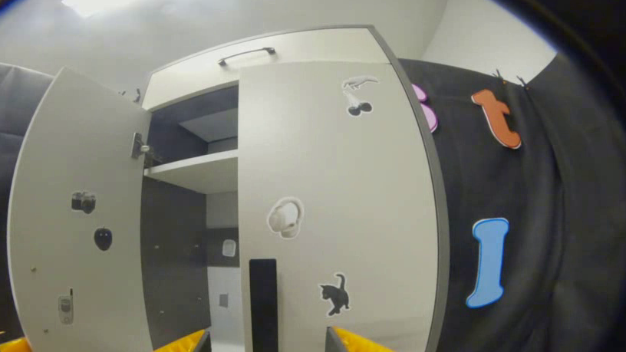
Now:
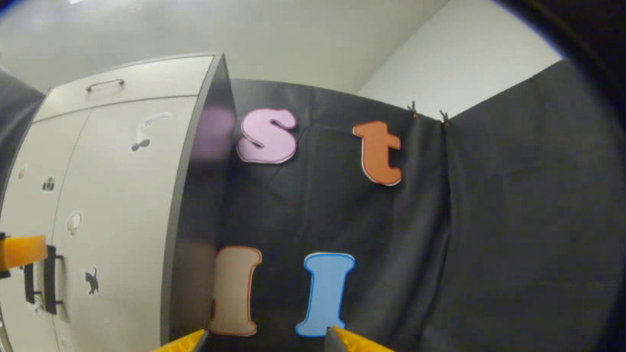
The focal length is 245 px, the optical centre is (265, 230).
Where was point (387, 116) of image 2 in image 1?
[486, 84]
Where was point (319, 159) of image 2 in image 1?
[457, 128]
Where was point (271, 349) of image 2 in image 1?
[450, 323]
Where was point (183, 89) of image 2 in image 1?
[366, 57]
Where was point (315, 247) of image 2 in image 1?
[478, 214]
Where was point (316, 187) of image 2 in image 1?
[465, 156]
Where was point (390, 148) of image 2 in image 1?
[504, 114]
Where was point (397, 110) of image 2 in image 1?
[489, 77]
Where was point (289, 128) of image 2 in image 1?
[422, 100]
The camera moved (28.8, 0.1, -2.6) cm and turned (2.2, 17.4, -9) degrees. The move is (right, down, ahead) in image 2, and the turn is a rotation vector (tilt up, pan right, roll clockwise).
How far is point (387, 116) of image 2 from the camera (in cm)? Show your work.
Match in image 1: (486, 84)
Lens distortion: too large to triangulate
Depth ≈ 76.4 cm
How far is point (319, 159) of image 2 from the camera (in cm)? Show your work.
Match in image 1: (457, 128)
Lens distortion: too large to triangulate
Depth ≈ 72.8 cm
